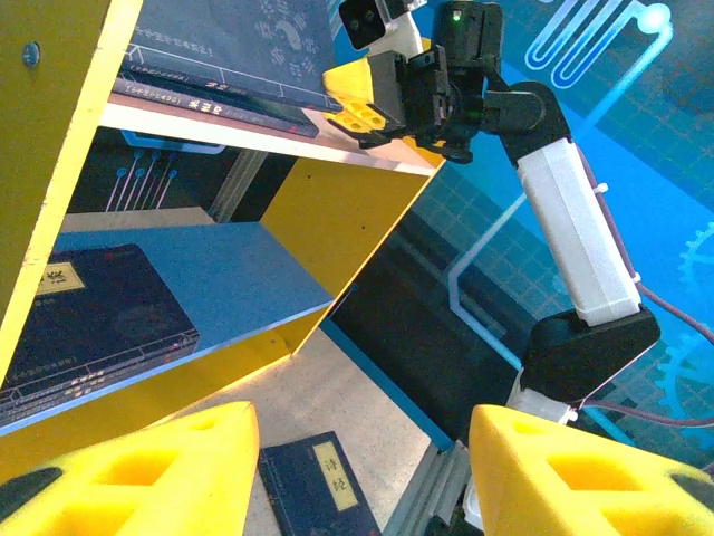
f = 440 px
> what sideways move puts the gripper in line with the held book at x=224, y=32? Use cm.
left by 8.2 centimeters
> How far away from the viewer does the held book at x=224, y=32 sit? Use cm.
25.0 centimeters
> As viewed from the wrist camera, by how much is the held book at x=224, y=32 above or below the gripper's line? Use cm.
up by 8.0 centimeters
